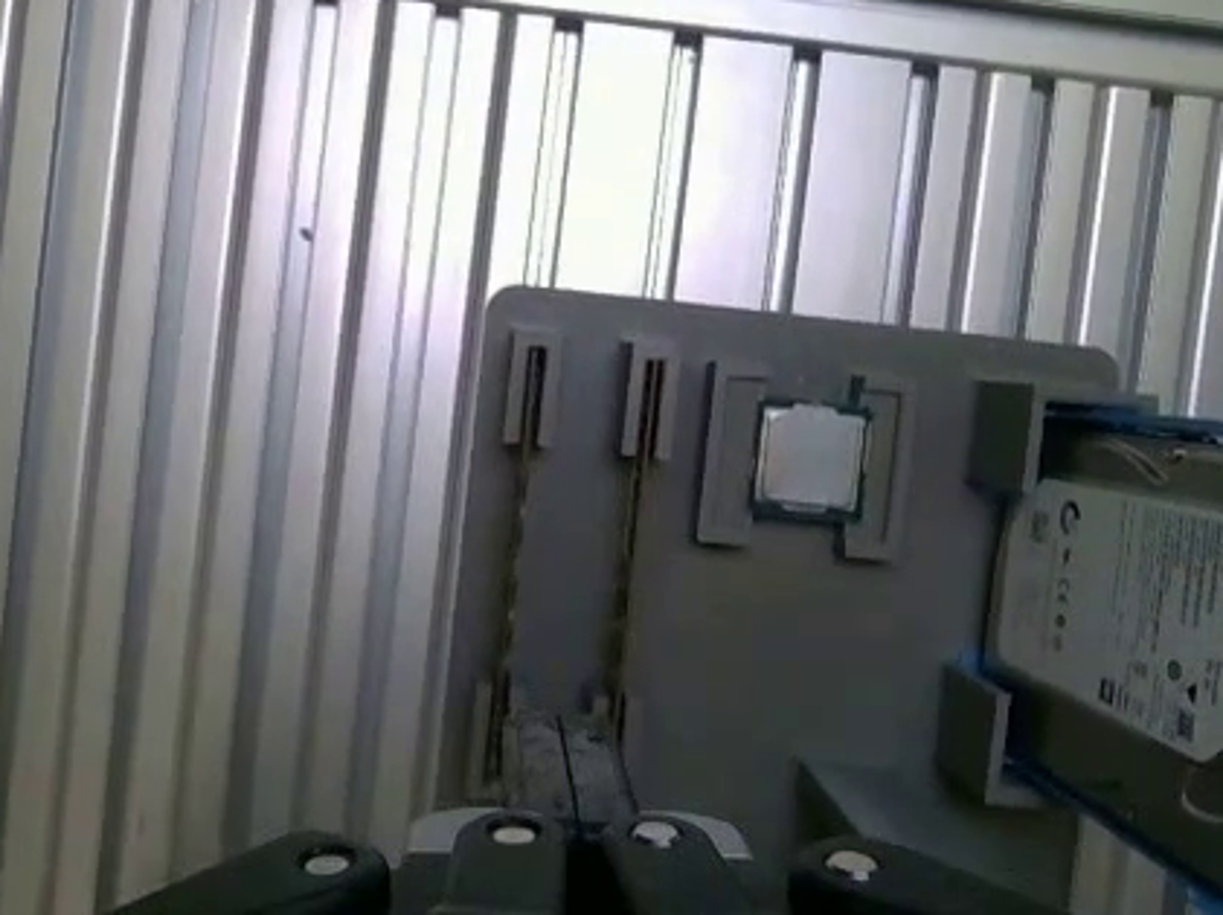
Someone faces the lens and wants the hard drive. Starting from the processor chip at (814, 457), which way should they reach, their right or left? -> left
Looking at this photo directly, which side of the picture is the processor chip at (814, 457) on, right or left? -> right
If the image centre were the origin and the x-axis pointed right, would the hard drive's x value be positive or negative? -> positive
